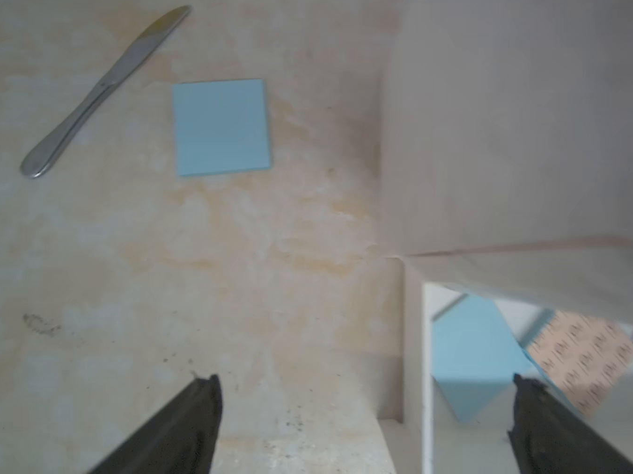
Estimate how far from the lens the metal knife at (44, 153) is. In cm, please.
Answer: 25.7 cm.
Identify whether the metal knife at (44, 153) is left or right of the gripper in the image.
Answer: Left.
